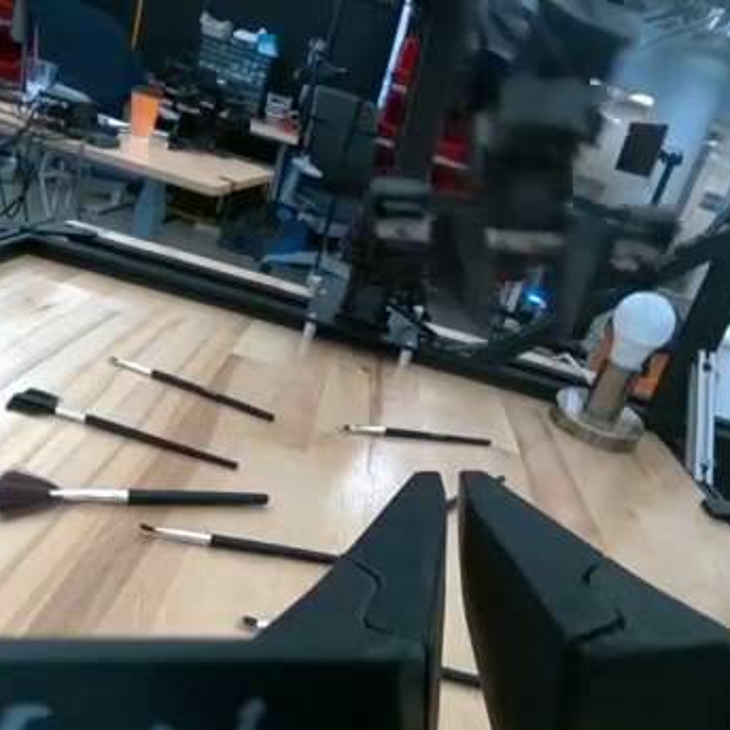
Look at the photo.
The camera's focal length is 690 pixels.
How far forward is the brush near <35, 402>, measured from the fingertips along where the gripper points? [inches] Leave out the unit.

12.9

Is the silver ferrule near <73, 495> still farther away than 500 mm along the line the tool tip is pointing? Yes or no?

no

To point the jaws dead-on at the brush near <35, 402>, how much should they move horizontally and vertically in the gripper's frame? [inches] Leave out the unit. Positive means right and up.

(-9.8, -4.3)

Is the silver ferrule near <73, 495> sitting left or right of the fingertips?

left

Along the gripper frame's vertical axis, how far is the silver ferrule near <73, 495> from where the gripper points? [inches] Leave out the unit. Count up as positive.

-5.2

